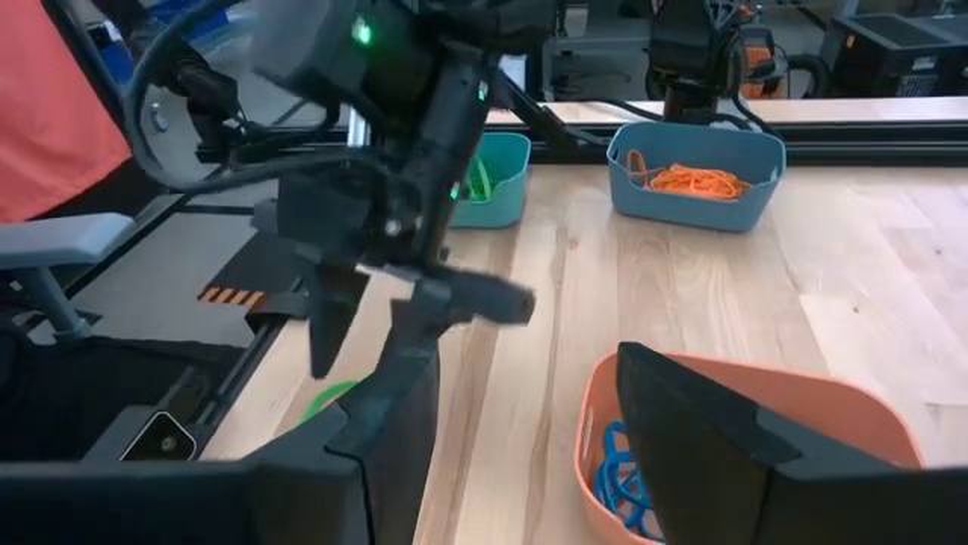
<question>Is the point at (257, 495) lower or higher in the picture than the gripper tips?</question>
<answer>Lower.</answer>
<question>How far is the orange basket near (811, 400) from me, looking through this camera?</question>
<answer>26.9 centimeters.</answer>
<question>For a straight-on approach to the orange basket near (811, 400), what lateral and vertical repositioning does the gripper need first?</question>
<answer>17.0 centimeters to the right, then 10.4 centimeters down.</answer>
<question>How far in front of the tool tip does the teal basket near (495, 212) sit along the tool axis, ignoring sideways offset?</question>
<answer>37.4 centimeters.</answer>
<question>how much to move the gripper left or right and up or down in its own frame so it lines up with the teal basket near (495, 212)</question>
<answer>0.1 centimeters to the left, then 5.6 centimeters down.</answer>
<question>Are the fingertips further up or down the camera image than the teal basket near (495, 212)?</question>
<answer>Down.</answer>
